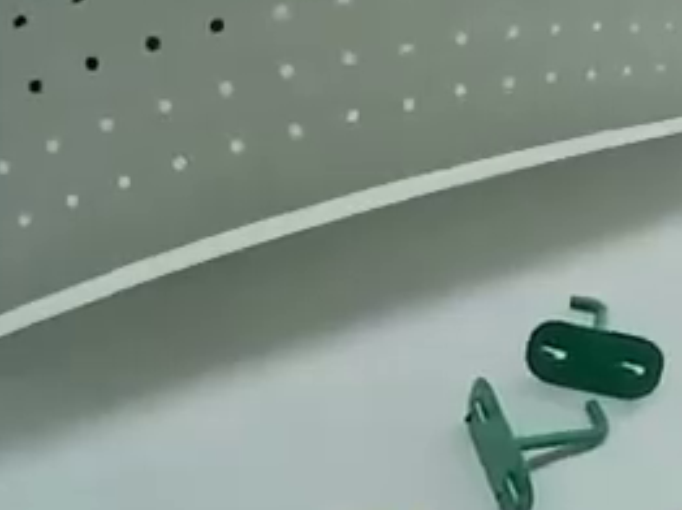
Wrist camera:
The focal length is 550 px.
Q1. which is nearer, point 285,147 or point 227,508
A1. Point 227,508

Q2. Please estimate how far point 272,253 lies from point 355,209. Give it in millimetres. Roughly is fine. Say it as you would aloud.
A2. Forty-six millimetres

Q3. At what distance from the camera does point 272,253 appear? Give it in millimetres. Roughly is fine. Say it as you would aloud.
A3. Two hundred fifty-two millimetres

